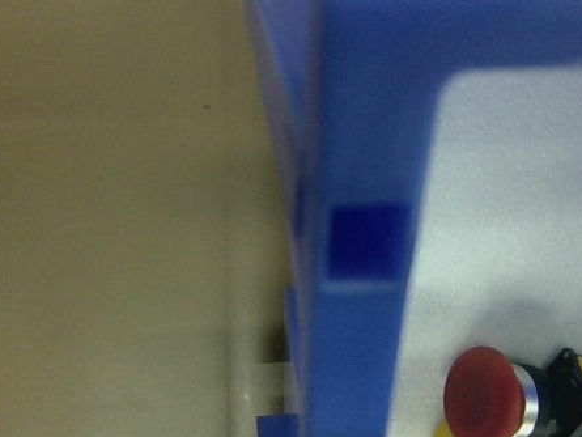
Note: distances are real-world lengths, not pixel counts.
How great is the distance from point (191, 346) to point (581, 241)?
17.1cm

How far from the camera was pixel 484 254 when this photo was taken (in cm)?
20.5

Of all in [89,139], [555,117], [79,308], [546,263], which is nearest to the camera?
[555,117]

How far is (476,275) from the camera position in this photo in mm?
208

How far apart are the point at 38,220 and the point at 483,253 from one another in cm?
17.2

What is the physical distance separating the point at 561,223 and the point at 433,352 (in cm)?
6.4

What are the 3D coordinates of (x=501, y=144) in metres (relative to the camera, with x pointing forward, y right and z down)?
(0.188, 0.065, -0.023)

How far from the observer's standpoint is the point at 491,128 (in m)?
0.186

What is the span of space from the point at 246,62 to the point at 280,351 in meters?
0.136

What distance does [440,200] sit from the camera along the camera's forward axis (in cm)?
19.7

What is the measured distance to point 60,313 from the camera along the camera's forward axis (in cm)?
26.3

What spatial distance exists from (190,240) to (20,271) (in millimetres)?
72

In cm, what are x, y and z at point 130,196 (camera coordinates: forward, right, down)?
(24.4, -6.5, -0.9)

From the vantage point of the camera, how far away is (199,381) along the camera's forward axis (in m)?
0.288

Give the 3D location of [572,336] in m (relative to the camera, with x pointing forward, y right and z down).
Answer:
(0.222, 0.104, 0.044)

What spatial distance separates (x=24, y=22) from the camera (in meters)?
0.213

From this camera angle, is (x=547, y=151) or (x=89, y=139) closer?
(x=547, y=151)

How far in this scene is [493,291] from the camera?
211 millimetres

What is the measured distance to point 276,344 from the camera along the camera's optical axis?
28.5 cm

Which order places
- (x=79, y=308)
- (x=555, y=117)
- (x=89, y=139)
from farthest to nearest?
(x=79, y=308) → (x=89, y=139) → (x=555, y=117)

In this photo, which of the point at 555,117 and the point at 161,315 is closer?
the point at 555,117

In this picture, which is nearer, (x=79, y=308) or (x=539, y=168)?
(x=539, y=168)
